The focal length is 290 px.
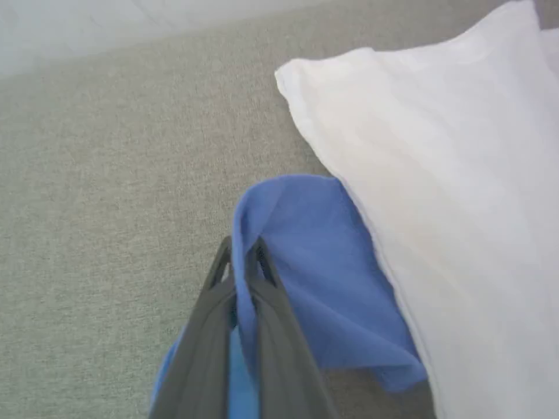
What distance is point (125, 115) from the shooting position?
22.5cm

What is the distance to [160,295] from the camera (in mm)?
158

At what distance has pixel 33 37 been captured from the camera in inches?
12.76

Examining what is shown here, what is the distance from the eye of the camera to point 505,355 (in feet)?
0.46

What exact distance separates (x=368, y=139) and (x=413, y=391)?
0.14 metres

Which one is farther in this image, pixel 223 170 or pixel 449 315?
pixel 223 170

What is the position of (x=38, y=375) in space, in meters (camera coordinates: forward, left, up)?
(0.143, 0.134, -0.093)

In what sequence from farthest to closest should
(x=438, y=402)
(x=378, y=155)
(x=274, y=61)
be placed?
(x=274, y=61), (x=378, y=155), (x=438, y=402)

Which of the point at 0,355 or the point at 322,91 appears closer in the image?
the point at 0,355

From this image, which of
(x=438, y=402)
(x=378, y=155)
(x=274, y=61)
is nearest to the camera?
(x=438, y=402)

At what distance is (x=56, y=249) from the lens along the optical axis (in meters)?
0.17

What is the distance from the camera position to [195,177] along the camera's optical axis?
0.19 meters

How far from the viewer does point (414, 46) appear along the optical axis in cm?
23.6

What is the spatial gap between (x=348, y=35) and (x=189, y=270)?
0.746 feet

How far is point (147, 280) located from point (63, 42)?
0.38 m

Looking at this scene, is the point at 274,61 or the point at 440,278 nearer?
the point at 440,278

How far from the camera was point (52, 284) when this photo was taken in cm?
16.4

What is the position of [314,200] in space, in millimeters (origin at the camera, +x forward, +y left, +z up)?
(156, -18, 5)

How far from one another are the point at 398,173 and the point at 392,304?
3.15 inches

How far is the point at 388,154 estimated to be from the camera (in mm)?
190

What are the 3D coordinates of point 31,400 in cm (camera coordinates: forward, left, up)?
(13.8, 13.4, -10.4)

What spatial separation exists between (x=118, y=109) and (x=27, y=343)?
0.18m

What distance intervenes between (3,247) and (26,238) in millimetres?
18
